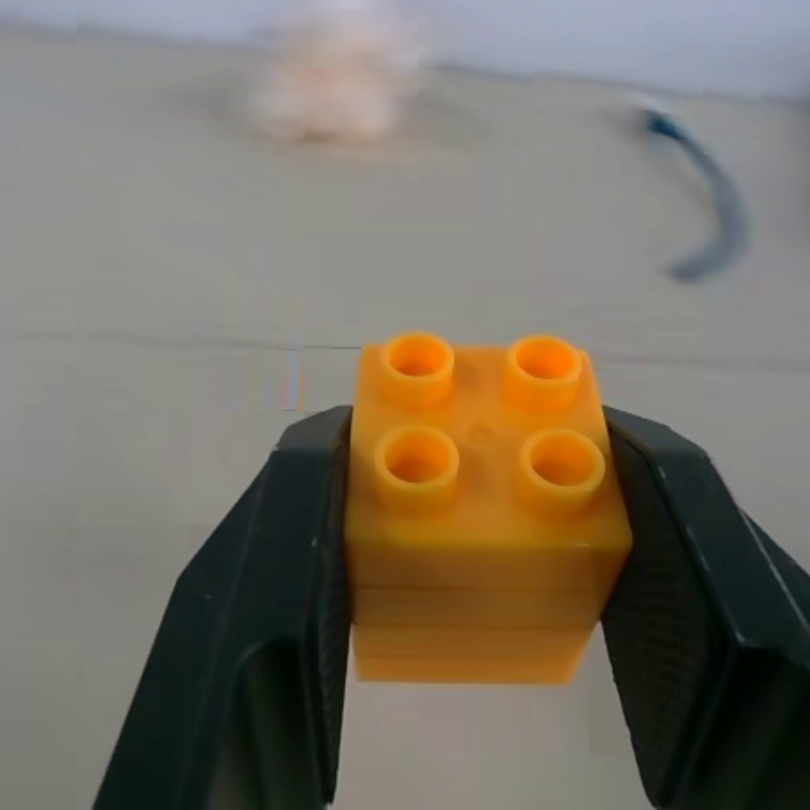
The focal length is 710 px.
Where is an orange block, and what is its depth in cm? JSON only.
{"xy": [476, 508], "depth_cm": 7.7}
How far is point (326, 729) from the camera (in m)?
0.064
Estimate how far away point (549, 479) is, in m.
0.082
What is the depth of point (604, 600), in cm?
8.2
